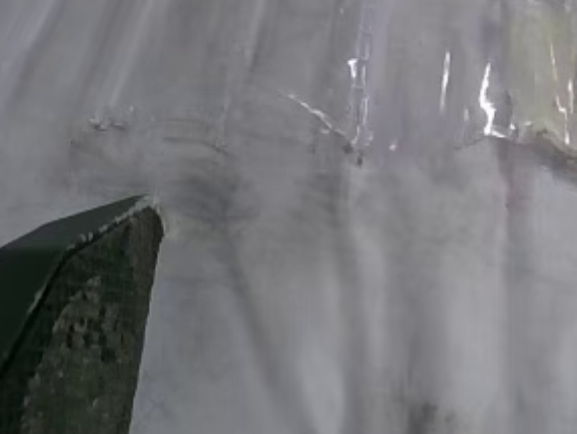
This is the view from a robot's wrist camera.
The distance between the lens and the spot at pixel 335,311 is 3.9 inches.
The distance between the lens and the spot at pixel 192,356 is 3.9 inches.
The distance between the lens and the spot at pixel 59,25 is 5.0 inches.
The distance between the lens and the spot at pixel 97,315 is 3.4 inches.
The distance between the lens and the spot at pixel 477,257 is 3.9 inches.
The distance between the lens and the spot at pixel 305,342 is 3.8 inches.
